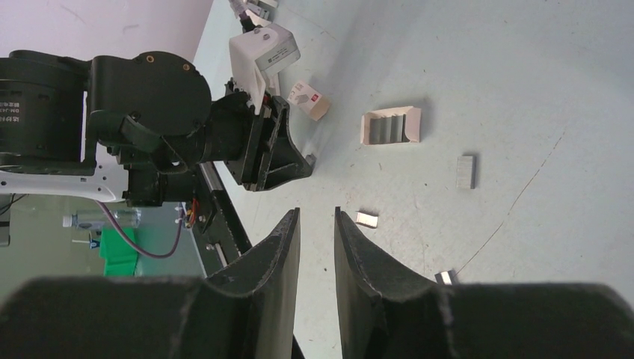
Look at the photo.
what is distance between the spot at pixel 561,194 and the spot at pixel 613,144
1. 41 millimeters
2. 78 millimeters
1

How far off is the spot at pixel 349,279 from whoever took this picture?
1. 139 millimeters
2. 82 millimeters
2

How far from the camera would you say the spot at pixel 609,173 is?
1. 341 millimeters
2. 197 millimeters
2

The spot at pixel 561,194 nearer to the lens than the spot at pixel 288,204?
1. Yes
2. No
1

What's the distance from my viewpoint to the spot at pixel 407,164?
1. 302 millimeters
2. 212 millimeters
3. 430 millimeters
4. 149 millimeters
1

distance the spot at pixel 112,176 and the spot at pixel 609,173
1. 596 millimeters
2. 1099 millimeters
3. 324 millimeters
1

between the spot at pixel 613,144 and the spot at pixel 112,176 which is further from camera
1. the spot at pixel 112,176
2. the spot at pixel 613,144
1

